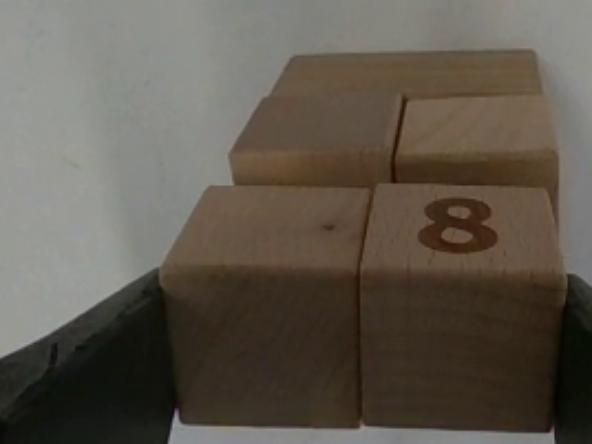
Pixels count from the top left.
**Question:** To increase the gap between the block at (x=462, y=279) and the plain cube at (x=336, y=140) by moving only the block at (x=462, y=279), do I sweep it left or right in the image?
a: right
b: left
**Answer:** a

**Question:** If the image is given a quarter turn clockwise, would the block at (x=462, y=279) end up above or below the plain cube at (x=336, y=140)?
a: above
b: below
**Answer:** b

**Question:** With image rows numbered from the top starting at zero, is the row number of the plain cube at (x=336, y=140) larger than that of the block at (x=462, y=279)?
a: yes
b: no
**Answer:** b

